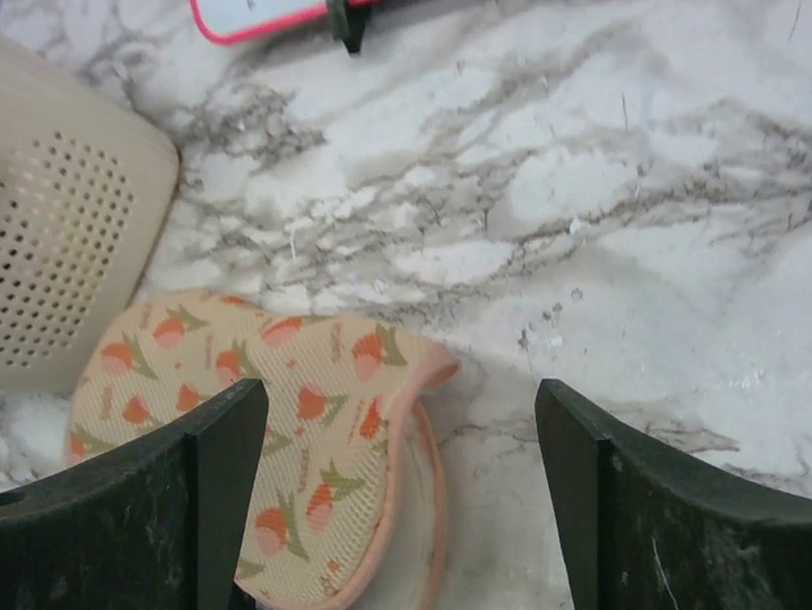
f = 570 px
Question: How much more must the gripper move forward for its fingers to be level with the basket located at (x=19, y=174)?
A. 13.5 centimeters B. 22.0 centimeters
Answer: B.

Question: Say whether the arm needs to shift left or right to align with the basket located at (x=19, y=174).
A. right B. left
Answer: B.

